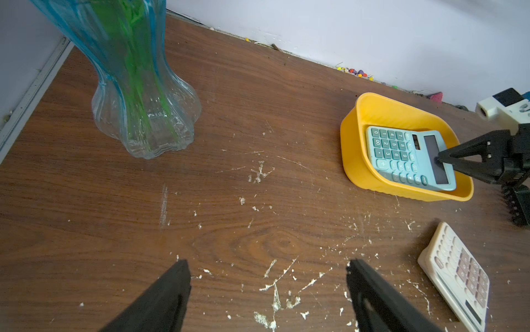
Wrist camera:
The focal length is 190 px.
Taking the vase at pixel [146, 105] as the fixed target, in which direction, right or left, must the teal calculator at pixel [402, 151] travel within the frame?

left

To move away from the vase at pixel [146, 105], should the gripper go up or down in the image?

down

To get to the vase at pixel [146, 105], which way along the depth axis does the teal calculator at pixel [402, 151] move, closer to the camera or farther from it?

closer

